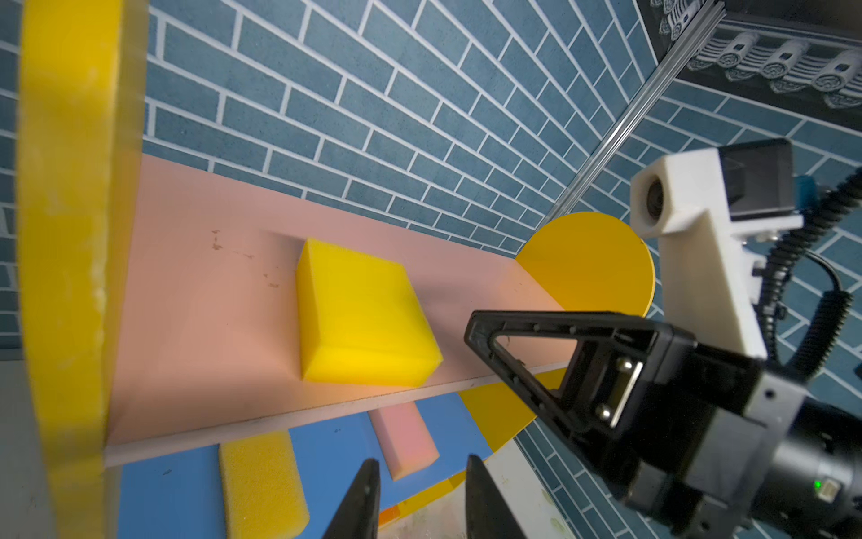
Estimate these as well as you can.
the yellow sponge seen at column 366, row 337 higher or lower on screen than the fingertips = higher
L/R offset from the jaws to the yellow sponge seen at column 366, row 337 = 25 millimetres left
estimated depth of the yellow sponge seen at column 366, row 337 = 151 millimetres
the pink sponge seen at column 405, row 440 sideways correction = 16 millimetres left
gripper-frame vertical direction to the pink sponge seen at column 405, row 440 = down
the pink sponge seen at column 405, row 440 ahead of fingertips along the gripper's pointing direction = 238 millimetres
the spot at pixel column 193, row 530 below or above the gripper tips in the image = below
